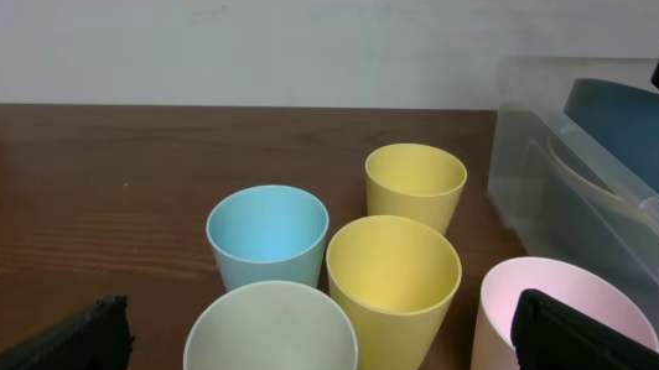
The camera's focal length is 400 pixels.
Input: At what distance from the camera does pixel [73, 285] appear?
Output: 31.3 cm
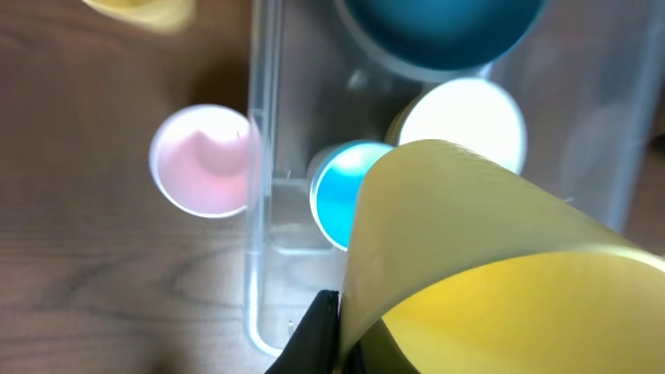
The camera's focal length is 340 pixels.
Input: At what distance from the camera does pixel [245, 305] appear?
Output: 34.7 cm
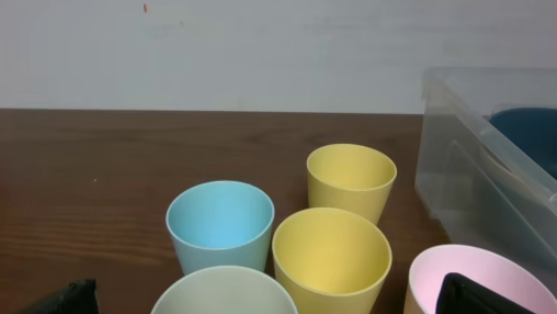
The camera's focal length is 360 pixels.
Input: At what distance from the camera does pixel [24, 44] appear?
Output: 54.9 cm
